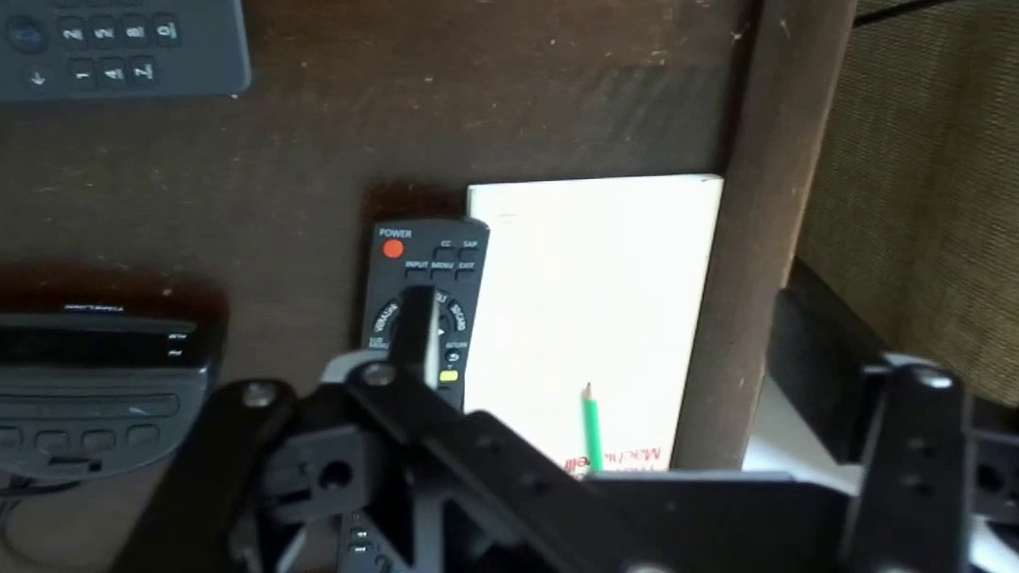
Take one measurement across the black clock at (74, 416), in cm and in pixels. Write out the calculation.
Physical size ~ 6.8 cm
Opposite edges: (73, 303), (75, 480)
Size in pixels = sqrt((75 - 73)**2 + (480 - 303)**2) = 177 px
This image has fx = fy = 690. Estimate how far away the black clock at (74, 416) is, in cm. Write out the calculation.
Distance = focal length * physical size / size in pixels = 690 * 6.8 / 177 = 26.5 cm
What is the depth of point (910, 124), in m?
0.559
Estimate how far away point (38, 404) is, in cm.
25.1
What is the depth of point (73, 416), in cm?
25.7
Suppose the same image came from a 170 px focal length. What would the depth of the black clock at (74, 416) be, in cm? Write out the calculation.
Distance = focal length * physical size / size in pixels = 170 * 6.8 / 177 = 6.5 cm
